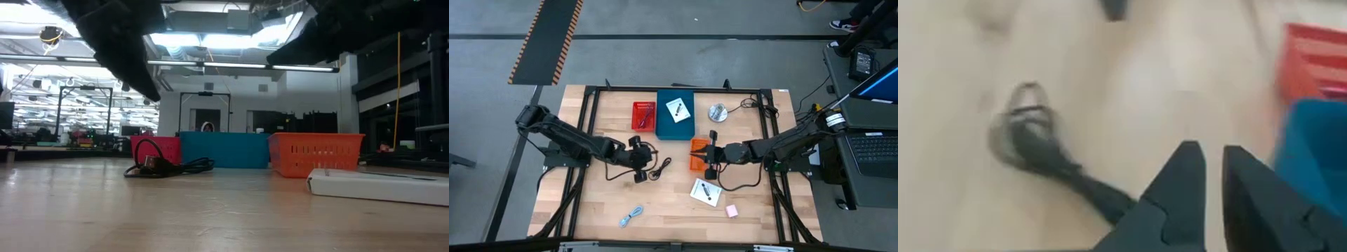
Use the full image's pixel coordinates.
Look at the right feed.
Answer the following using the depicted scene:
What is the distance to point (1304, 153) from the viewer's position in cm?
26.6

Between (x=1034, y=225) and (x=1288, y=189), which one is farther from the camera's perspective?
(x=1034, y=225)

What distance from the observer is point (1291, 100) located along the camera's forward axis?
38.1 cm

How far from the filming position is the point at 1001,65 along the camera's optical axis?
375 millimetres

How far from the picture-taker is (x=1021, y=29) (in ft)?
1.36

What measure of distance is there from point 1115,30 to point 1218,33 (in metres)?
0.11

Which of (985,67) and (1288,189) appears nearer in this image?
(1288,189)

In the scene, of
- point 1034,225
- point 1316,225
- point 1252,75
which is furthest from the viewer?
point 1252,75

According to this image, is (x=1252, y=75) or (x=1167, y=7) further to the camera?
(x=1167, y=7)

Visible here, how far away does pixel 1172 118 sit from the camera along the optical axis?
1.199ft

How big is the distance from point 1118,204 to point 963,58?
0.574 ft

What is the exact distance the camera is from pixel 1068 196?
30.0 cm

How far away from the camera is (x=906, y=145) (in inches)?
12.15

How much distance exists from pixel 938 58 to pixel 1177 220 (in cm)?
33.9

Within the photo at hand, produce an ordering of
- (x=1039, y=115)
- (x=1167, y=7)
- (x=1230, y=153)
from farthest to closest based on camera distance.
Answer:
1. (x=1167, y=7)
2. (x=1039, y=115)
3. (x=1230, y=153)

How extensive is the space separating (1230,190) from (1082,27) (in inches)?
14.12

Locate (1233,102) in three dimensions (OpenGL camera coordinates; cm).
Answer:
(9.7, 2.0, -39.3)

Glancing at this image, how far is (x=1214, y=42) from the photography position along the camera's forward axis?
1.488 ft

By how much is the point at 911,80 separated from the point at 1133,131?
163mm

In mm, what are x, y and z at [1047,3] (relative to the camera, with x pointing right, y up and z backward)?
(-71, 118, -447)

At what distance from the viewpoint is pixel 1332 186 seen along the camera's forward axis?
1.120ft

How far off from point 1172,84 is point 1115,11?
0.466 feet

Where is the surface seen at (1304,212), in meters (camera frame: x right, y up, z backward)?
(0.029, -0.014, -0.071)
